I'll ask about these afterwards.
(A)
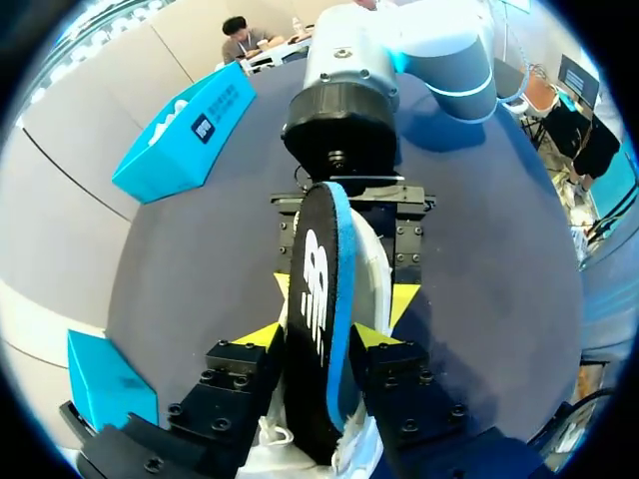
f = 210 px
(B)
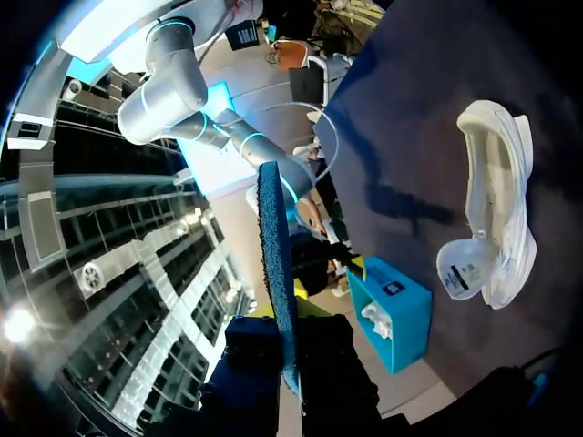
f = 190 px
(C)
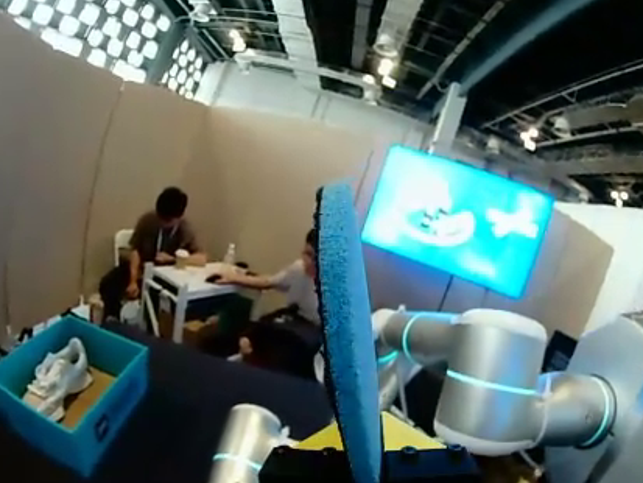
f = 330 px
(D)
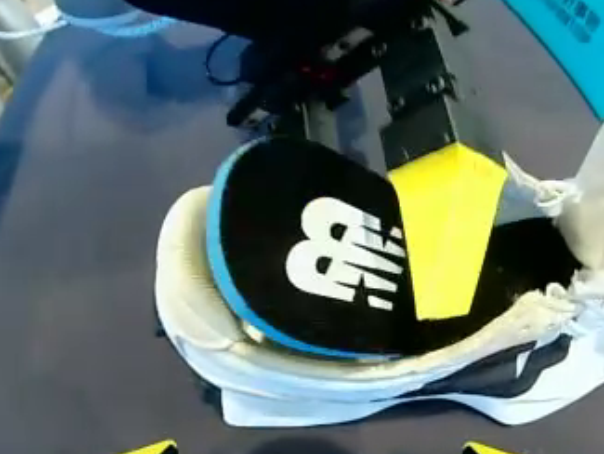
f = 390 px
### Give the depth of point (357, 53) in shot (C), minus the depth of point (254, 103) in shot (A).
197.7 inches

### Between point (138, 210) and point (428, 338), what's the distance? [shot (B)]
216.0 inches

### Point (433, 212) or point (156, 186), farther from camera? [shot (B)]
point (156, 186)

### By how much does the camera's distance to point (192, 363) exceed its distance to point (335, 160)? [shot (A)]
4.2 inches

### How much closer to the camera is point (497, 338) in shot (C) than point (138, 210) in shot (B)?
135.9 inches

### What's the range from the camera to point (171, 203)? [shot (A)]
15.2 inches

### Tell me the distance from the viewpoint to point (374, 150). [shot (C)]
87.3 inches

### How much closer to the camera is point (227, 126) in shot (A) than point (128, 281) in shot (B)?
93.3 inches

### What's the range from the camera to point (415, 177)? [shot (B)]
14.0 inches

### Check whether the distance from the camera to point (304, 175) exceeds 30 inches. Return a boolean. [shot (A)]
false

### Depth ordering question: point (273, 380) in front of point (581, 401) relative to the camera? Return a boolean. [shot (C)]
false

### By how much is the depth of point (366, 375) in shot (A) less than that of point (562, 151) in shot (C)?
213.4 inches

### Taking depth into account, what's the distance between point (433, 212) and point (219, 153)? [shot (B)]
73.3 inches

